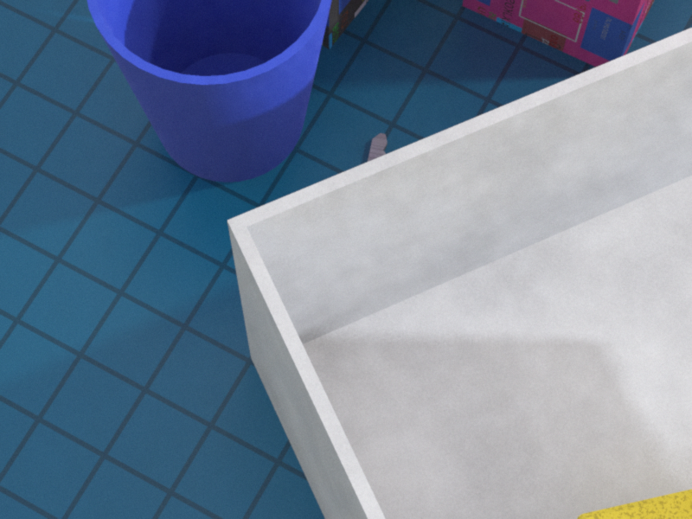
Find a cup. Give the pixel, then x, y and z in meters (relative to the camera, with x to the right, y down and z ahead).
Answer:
(219, 108), at (-0.041, -0.049, 0.471)

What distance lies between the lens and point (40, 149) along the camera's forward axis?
0.549 meters

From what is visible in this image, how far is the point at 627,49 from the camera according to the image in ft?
1.844

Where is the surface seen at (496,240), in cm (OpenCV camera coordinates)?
(5.3, -0.6, 51.1)

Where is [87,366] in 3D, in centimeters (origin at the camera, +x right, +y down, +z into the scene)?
(-9.1, 3.8, 51.6)

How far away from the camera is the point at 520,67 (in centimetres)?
56.3

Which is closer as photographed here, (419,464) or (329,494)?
(329,494)

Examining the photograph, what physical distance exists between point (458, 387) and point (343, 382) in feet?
0.131

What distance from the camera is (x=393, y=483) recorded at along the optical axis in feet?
1.633

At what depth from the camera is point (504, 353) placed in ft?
1.692

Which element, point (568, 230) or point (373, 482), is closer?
point (373, 482)

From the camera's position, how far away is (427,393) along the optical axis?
1.673 feet

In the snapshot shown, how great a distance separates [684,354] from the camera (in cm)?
51.6

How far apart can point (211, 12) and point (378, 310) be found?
126mm

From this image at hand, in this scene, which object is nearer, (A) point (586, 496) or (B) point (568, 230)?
(A) point (586, 496)

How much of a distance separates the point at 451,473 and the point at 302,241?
0.372 ft

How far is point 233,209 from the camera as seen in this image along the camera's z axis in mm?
540

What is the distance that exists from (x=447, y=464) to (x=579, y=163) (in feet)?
0.368
